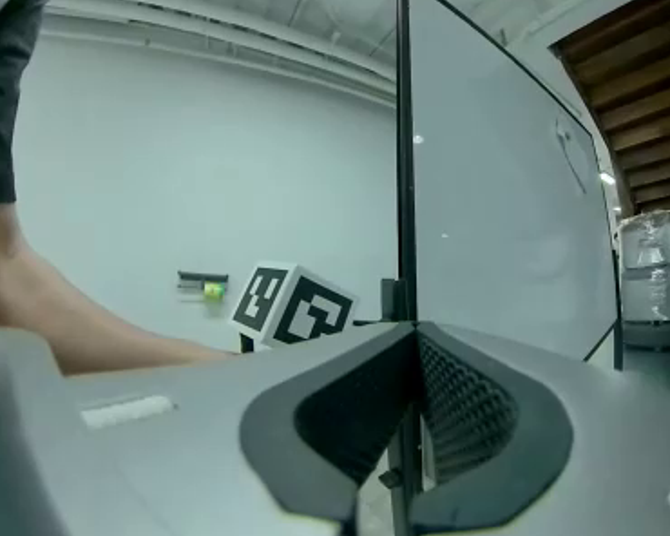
Depth reading at pixel (285,31)? Roughly is fine.
4 ft.
distance camera pixel (261,209)
Roughly is fine.
6 ft.
I'm wondering how far pixel (285,31) is from pixel (361,272). Roughly is fine.
6 ft.
At what distance from the camera does pixel (163,122) appear? Roughly is fine.
5 ft.
So how far away from us is pixel (361,272) in this picture? Roughly is fine.
7 ft.
From where this photo was taken, how far away is pixel (598,8)? Roughly is fine.
2 ft.
Give me the depth of pixel (201,169). Roughly is fine.
6 ft.
